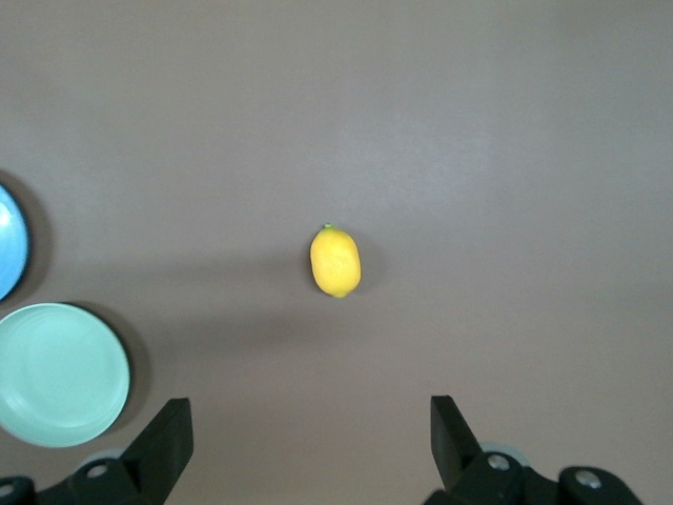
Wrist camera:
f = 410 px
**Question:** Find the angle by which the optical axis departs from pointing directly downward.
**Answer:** 6 deg

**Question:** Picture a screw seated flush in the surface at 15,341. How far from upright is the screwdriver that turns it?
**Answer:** 16 deg

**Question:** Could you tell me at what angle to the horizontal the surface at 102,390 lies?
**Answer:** 5 deg

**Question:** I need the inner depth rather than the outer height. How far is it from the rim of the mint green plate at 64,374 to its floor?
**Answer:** 1.1 cm

